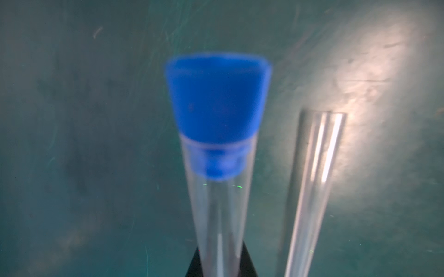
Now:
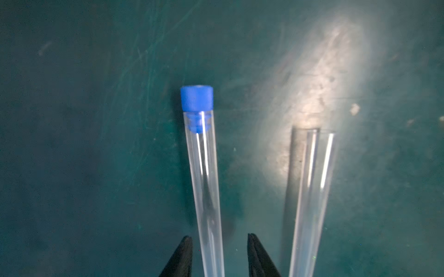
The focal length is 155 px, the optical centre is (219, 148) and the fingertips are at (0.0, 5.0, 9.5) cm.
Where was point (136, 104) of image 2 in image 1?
[162, 79]
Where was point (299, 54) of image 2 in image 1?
[315, 35]
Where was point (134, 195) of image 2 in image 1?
[155, 159]
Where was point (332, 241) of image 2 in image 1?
[337, 231]
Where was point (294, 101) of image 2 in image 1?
[306, 82]
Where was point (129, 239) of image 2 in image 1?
[149, 196]
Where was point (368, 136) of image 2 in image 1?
[387, 122]
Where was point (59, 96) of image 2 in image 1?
[105, 71]
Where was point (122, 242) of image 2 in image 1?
[144, 198]
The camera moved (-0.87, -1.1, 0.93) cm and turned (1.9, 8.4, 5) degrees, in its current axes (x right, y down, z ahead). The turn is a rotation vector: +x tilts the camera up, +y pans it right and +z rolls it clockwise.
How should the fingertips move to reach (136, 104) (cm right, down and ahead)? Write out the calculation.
Match in image 1: (162, 79)
Lens distortion: small, but non-square pixels can throw off triangulation
Depth ≈ 7.9 cm
Right of the camera = (x − centre x) × depth / focal length = (136 − 219) × 7.9 / 155 = -4.2 cm
Down from the camera = (y − centre y) × depth / focal length = (104 − 148) × 7.9 / 155 = -2.2 cm
From the fingertips = (right, down, depth) − fingertips = (-4.2, -2.2, 7.9) − (0.0, 5.0, 9.5) = (-4.2, -7.2, -1.6) cm
Between the fingers? no
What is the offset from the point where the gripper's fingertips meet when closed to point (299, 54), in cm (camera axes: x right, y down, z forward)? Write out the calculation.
Match in image 1: (315, 35)
Lens distortion: small
Corrected for the turn = (315, 35) rotated by (-1.9, -8.4, -5) degrees = (276, 44)
Shift in x = 276 − 299 = -23 px
Pixels from centre = 276 − 219 = 57 px
Depth = (focal length × move right − pixels from centre × move ahead) / shift = (155 × (-0.87) − 57 × 0.93) / (-23) = (-134.85 − 53.01) / (-23) = -187.86 / (-23) = 8.2 cm
Right of the camera ≈ 4.2 cm
Down from the camera ≈ -4.7 cm
From the fingertips = (right, down, depth) − fingertips = (4.2, -4.7, 8.2) − (0.0, 5.0, 9.5) = (4.2, -9.7, -1.3) cm
Between the fingers? no
